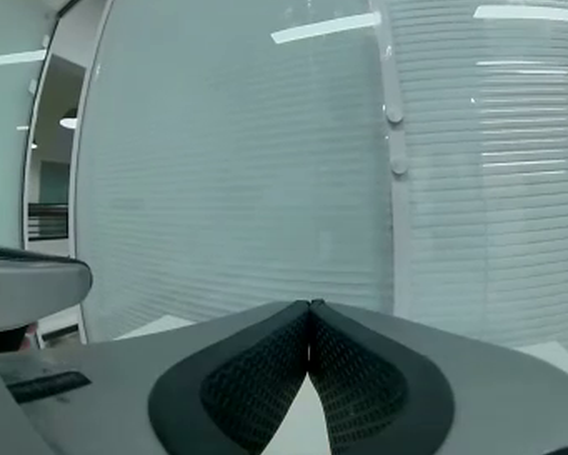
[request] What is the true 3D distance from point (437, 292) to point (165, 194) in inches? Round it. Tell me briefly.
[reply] approx 26 inches
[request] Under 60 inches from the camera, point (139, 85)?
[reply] Yes
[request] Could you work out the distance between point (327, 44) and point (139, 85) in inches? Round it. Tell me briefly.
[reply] Roughly 24 inches.
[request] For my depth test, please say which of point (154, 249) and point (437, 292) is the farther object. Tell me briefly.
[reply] Point (154, 249) is deeper.
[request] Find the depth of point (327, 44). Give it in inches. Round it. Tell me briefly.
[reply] Roughly 17 inches from the viewpoint.
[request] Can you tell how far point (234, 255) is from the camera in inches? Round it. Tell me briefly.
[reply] I'd estimate 23 inches.
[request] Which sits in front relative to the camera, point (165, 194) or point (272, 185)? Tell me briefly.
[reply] Point (272, 185).
